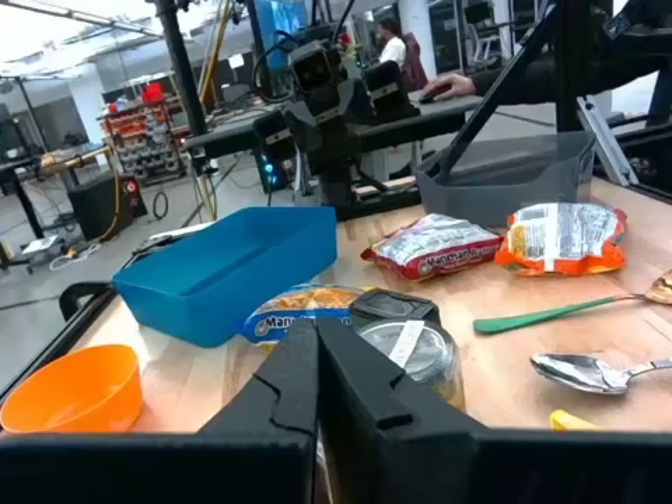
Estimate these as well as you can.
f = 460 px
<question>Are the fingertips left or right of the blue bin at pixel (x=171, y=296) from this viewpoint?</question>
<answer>right</answer>
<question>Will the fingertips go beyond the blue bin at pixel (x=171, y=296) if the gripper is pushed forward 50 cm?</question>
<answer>yep</answer>
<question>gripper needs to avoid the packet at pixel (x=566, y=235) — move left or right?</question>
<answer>left</answer>
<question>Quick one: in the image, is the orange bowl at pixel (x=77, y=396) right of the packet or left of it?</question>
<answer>left</answer>
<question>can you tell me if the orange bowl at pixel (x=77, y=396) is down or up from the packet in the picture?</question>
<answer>down</answer>
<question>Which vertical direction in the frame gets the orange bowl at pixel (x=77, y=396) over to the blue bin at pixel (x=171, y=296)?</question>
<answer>up</answer>
